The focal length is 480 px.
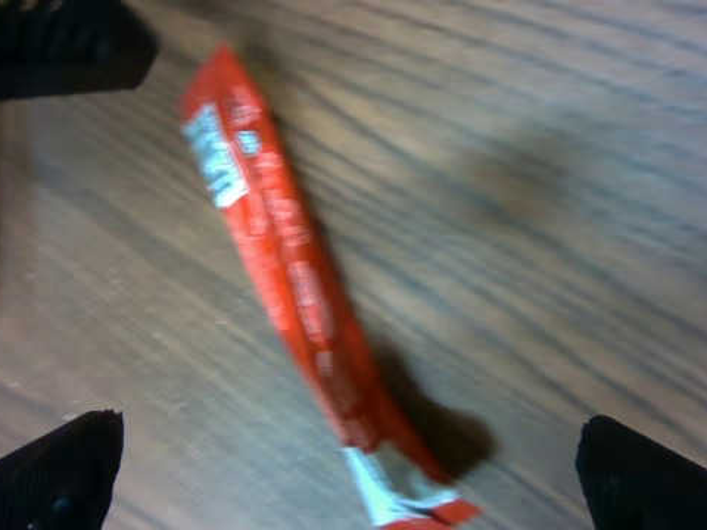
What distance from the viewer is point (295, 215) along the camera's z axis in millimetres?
140

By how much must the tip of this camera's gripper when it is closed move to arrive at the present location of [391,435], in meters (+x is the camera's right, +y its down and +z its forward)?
(0.011, 0.014, 0.041)

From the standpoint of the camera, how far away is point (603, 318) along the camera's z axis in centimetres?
12.6

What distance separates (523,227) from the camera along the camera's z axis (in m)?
0.130

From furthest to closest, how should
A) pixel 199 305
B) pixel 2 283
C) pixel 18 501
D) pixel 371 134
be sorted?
pixel 2 283
pixel 199 305
pixel 371 134
pixel 18 501

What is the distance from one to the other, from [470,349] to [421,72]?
8.0 centimetres

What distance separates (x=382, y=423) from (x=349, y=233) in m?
0.057

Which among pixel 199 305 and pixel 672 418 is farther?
pixel 199 305

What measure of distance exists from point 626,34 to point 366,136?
7.1 centimetres

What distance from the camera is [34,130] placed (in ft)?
0.602

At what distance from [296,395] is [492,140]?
10.0 cm

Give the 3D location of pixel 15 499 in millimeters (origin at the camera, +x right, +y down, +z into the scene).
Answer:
(-48, 33, 67)

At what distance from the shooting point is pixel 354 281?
0.485 ft

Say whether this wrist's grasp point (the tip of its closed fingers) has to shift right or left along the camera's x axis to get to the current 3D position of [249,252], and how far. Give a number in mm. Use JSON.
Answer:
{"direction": "left", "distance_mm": 31}

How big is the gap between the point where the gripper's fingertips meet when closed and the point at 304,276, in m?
0.056

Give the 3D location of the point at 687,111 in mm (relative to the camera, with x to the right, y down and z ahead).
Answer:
(82, -38, 116)

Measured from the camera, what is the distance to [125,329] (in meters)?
0.179

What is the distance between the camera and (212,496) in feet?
0.573

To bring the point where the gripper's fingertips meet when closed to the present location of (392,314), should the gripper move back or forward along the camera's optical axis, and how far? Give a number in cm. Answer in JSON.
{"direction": "forward", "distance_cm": 5.0}

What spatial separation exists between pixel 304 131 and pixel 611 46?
8.6 cm

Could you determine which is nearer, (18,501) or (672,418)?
(18,501)

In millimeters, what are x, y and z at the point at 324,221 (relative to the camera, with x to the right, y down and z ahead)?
(-9, -13, 149)

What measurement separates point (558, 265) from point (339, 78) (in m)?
0.083

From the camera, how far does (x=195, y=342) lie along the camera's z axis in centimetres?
17.0

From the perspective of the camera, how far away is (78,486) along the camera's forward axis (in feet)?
0.268

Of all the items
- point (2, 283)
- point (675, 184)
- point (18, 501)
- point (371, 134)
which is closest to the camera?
point (18, 501)
